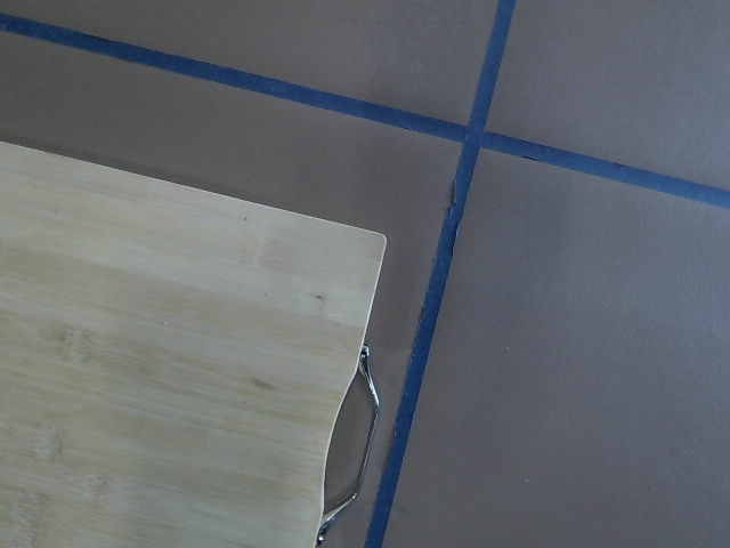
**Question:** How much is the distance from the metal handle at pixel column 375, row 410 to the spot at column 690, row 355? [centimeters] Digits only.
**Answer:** 19.3

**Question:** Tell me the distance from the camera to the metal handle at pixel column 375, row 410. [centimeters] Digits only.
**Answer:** 31.2

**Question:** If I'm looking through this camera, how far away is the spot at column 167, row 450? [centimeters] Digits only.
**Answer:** 29.9

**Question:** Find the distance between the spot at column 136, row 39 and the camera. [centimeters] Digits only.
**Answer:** 31.6

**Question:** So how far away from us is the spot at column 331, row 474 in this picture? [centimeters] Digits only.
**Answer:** 31.0

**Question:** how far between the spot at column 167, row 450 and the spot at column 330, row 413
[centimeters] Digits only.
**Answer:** 9.5

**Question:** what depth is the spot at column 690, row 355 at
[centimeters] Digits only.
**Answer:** 31.7

